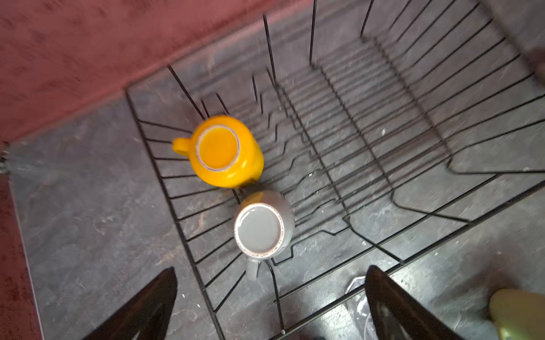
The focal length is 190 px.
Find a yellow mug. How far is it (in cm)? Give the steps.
Pixel: (222, 151)
Edges: (195, 172), (253, 136)
Apparent span = √((253 - 195)² + (172 - 136)²) = 68 px
Physical span ≈ 7.6 cm
Depth = focal length · physical span / apparent span = 190 · 7.6 / 68 = 21.2 cm
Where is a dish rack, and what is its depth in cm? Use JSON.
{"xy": [402, 114], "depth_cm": 33.9}
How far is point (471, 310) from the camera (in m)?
0.291
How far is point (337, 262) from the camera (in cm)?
30.9
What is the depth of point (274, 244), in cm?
19.5
